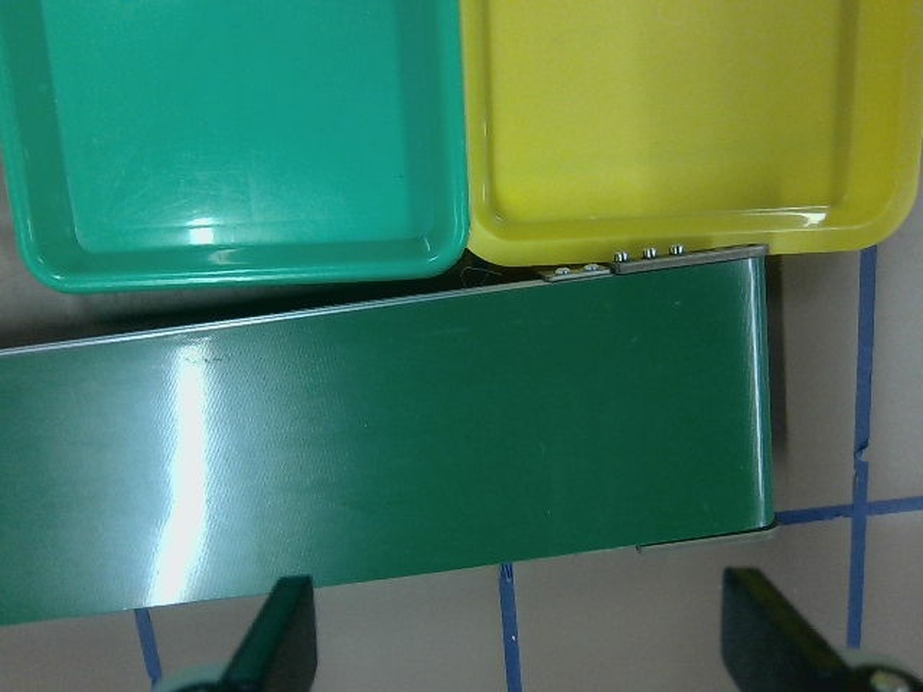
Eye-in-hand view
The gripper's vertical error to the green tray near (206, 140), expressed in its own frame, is 0.15 m up.
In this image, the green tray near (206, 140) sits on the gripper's left.
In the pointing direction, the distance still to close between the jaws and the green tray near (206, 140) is 0.24 m.
